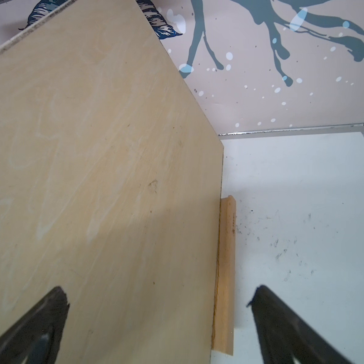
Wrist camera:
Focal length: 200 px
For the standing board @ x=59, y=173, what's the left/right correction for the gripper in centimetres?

left: 6.7

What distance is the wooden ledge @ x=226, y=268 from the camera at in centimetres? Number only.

26.9

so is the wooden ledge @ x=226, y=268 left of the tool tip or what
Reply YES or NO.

NO

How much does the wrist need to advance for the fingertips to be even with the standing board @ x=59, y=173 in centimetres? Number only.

5.9

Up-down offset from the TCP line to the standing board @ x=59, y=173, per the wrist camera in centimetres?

up: 3.1

